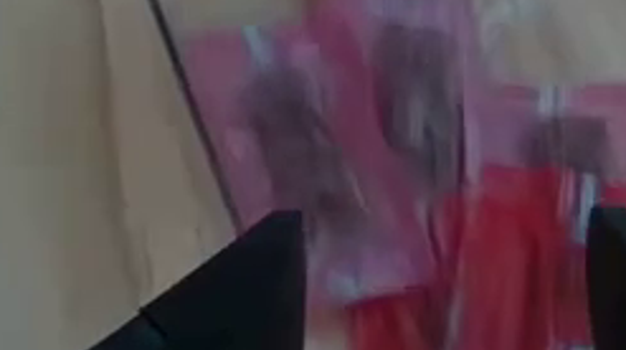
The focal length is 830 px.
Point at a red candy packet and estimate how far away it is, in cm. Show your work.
Position in the image: (305, 161)
Edge pixels: (228, 191), (378, 136)
Size in pixels = √((378 − 228)² + (191 − 136)²) = 160 px
Real size ≈ 5.2 cm
Distance from the camera = focal length × real size ÷ size in pixels = 830 × 5.2 ÷ 160 = 27.0 cm
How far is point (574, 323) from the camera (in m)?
0.236
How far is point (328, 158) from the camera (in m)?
0.270
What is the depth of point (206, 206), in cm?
26.4
